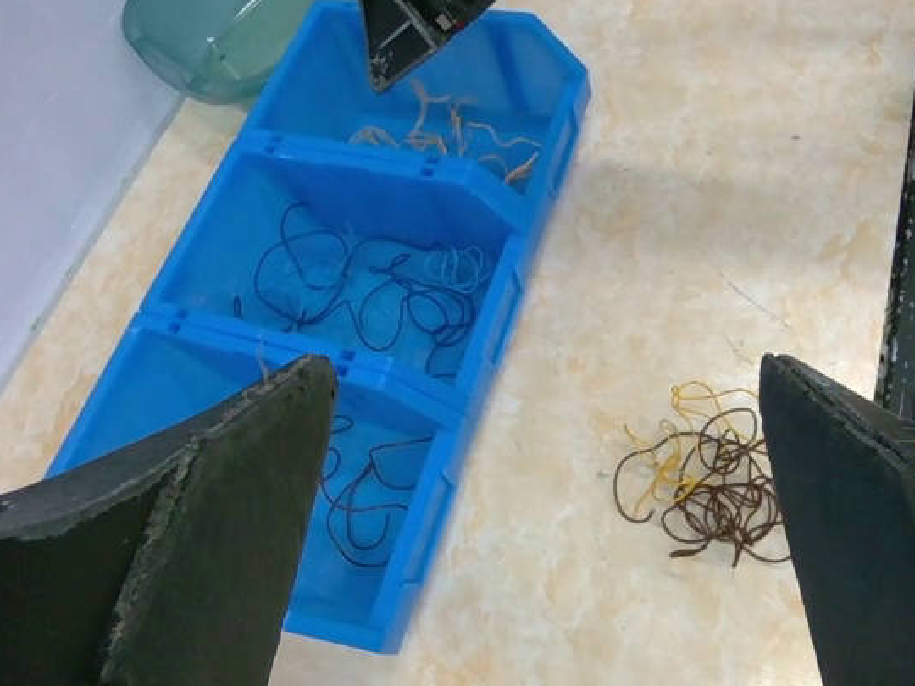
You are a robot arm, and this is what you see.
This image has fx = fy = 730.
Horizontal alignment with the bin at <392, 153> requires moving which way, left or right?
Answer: Left.
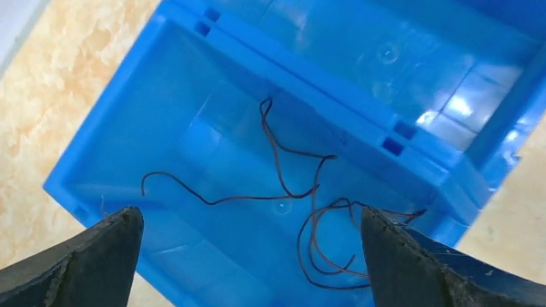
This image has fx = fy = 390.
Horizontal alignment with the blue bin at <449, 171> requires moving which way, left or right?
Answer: Right.
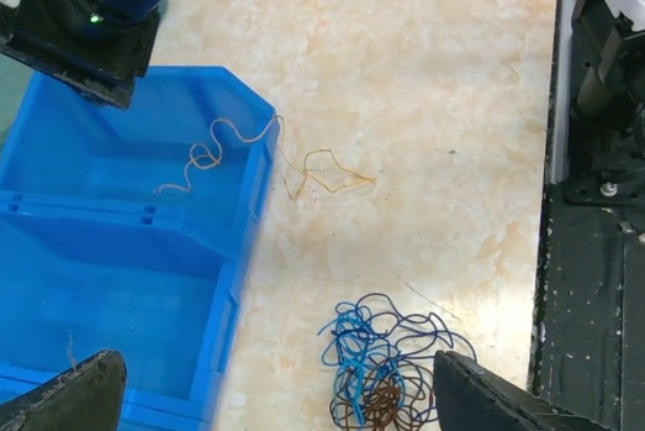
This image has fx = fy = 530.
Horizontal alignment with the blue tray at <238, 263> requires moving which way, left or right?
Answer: Left.
